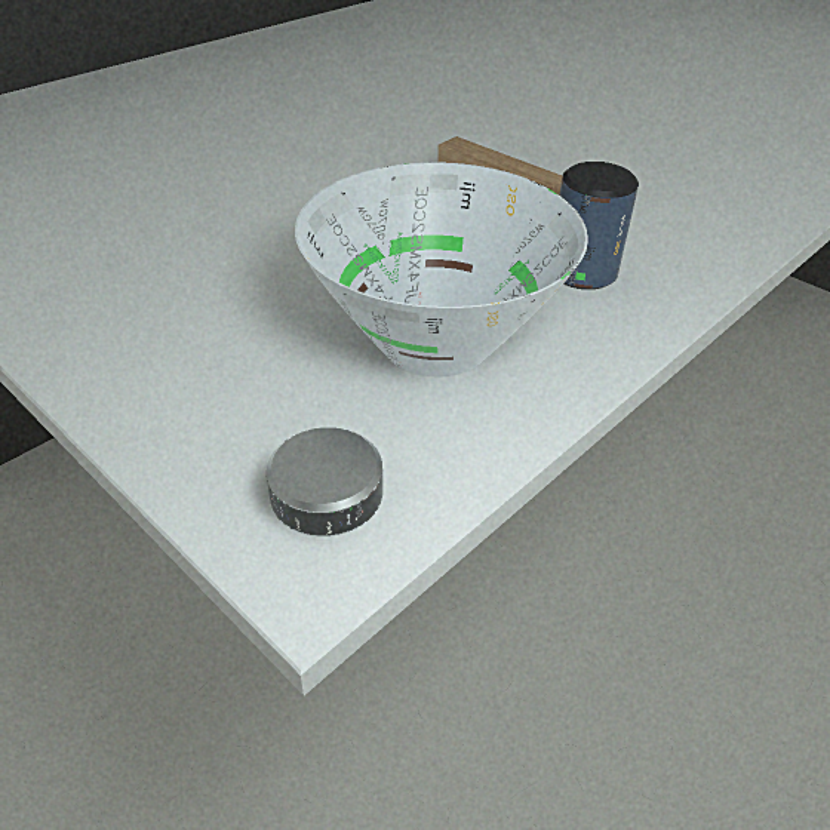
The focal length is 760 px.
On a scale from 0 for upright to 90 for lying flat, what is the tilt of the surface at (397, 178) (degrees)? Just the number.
24

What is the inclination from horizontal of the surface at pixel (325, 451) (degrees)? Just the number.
0

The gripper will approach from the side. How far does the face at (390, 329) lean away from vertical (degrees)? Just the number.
30

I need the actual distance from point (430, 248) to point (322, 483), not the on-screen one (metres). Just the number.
0.31

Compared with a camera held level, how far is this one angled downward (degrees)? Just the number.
42

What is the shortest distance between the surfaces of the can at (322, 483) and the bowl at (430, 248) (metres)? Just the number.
0.08

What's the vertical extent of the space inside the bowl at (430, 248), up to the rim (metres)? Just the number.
0.12

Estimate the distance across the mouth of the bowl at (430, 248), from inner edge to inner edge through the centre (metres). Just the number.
0.24

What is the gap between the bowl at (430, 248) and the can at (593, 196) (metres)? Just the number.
0.05

